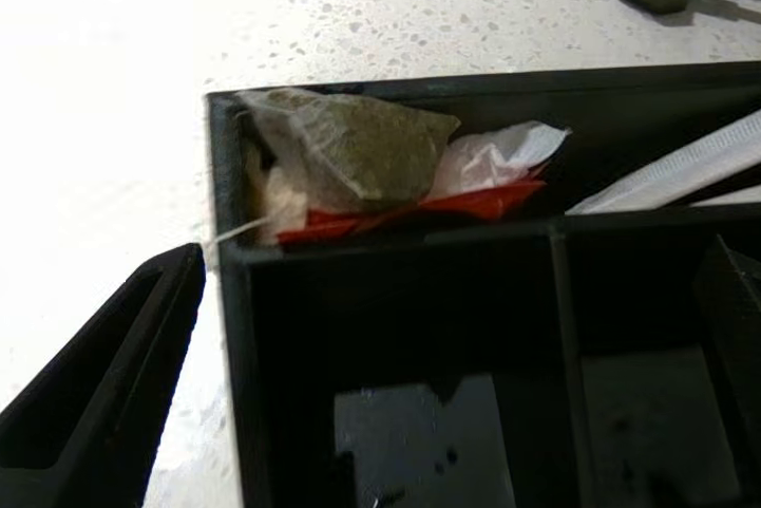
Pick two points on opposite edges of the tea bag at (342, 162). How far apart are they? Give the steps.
Actual span ≈ 2.6 cm
Endpoints: (336, 213), (350, 95)
Apparent span = √((350 - 336)² + (213 - 95)²) = 119 px
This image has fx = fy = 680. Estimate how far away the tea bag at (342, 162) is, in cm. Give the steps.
Distance = focal length · actual span / apparent span = 680 · 2.6 / 119 = 14.9 cm
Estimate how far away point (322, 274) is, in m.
0.166
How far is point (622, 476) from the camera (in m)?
0.225
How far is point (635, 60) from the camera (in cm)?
29.0
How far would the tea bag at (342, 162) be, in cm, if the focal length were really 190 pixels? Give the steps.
Distance = focal length · actual span / apparent span = 190 · 2.6 / 119 = 4.2 cm
